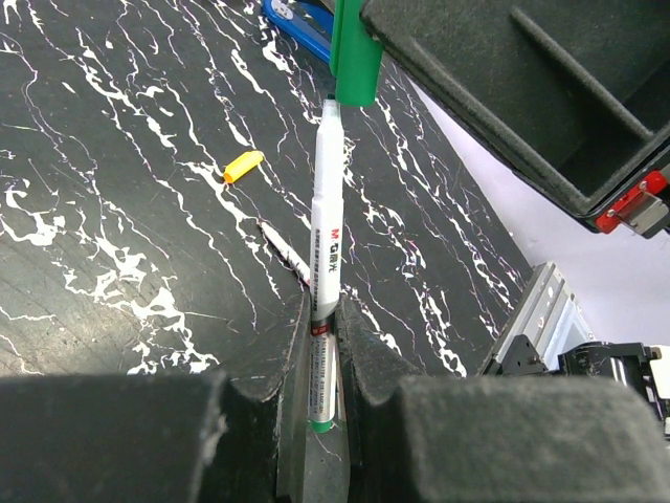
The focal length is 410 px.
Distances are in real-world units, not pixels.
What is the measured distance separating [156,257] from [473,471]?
0.29m

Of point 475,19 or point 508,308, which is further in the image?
point 508,308

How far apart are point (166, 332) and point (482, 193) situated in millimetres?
500

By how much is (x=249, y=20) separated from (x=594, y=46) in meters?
0.42

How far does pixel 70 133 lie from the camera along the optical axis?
0.28 meters

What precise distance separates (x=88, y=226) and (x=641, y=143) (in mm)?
289

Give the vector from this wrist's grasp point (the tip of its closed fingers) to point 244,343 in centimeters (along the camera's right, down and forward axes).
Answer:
(-5.9, 4.7, 15.3)

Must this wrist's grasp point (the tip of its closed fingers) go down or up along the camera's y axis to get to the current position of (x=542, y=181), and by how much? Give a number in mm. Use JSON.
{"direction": "up", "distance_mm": 38}

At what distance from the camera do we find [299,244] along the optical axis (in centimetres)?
36.9

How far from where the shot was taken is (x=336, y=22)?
0.335 ft

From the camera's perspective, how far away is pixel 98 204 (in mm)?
277

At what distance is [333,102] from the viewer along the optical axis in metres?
0.12

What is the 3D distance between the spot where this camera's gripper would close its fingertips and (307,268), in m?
0.20

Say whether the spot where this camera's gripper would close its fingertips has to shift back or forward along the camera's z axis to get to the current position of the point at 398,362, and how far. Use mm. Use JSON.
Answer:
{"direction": "back", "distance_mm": 60}

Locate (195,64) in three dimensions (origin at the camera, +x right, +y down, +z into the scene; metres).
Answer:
(-0.121, -0.174, 0.374)

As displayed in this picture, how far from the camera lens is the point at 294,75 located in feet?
1.49

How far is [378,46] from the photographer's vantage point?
101mm

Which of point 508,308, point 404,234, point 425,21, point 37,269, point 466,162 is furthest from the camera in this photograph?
point 466,162

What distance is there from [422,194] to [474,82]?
1.389 feet

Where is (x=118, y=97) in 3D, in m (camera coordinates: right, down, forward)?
(-0.162, -0.121, 0.315)

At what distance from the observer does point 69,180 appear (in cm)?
27.1

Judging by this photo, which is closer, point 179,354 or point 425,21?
point 425,21

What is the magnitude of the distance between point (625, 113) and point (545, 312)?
0.56m

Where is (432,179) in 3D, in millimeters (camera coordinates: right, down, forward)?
(139, -98, 543)

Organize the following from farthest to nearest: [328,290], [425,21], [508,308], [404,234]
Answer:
[508,308], [404,234], [328,290], [425,21]

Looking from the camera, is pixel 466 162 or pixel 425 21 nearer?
pixel 425 21

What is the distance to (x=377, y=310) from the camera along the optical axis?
0.40 metres
